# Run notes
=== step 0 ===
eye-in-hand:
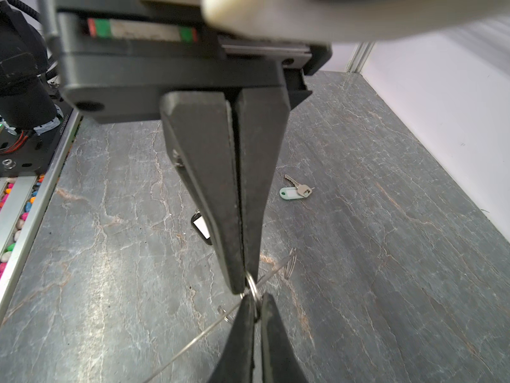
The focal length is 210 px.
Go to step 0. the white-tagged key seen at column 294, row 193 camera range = 0.350 m.
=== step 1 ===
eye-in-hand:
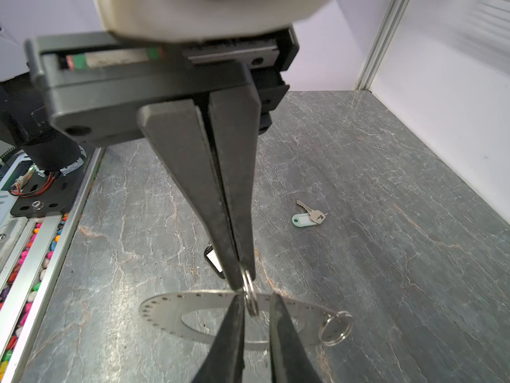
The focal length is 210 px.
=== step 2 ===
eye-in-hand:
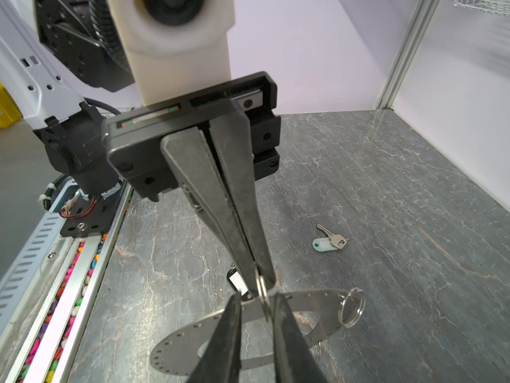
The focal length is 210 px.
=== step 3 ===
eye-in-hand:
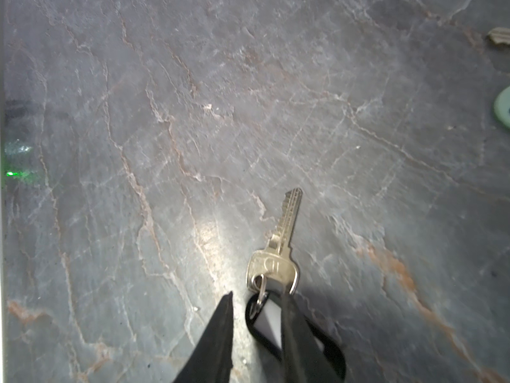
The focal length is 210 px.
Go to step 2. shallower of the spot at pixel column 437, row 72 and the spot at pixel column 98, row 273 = The spot at pixel column 98, row 273.
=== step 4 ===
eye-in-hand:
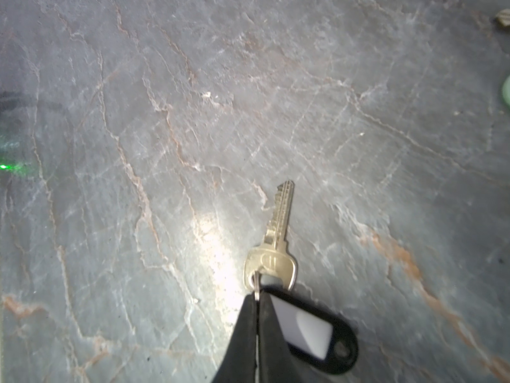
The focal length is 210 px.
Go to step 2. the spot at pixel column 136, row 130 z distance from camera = 0.108 m.
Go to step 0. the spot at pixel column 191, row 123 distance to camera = 0.069 m.
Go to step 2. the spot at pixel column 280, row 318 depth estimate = 0.071 m.
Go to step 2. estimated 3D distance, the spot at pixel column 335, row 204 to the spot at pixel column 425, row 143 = 0.349 m.
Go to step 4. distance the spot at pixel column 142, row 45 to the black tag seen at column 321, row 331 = 0.205 m.
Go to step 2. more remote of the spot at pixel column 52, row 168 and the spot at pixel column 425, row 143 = The spot at pixel column 425, row 143.
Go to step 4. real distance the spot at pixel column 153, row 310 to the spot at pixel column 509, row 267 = 0.161 m.
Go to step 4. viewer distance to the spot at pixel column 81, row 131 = 0.162 m.
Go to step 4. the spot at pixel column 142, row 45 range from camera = 0.158 m.
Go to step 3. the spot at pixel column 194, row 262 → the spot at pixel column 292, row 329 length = 0.068 m.
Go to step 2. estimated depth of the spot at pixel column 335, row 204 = 0.405 m.
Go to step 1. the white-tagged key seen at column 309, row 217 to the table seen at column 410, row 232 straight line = 0.167 m.
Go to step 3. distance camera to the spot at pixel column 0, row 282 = 0.166 m.
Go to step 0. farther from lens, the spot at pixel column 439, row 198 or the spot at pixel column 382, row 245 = The spot at pixel column 439, row 198.
